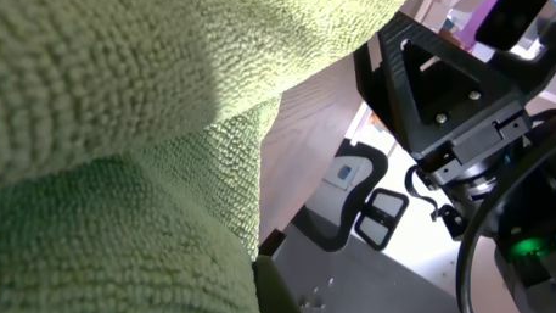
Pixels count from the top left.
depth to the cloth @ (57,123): 0.06 metres
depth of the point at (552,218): 0.30 metres
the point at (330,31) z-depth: 0.13 metres
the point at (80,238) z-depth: 0.06 metres
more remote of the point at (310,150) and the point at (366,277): The point at (366,277)
